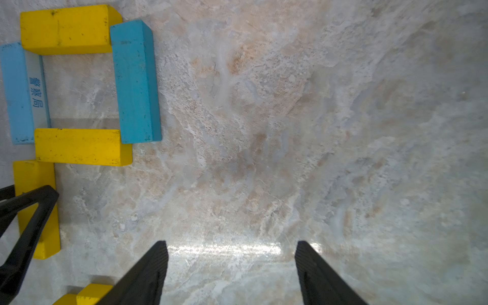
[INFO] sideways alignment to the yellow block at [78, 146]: left: 139 mm
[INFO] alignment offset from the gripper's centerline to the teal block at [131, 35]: left: 83 mm; up: 105 mm
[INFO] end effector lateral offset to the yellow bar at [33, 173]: left: 191 mm
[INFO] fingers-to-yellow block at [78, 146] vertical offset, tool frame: up: 25 mm
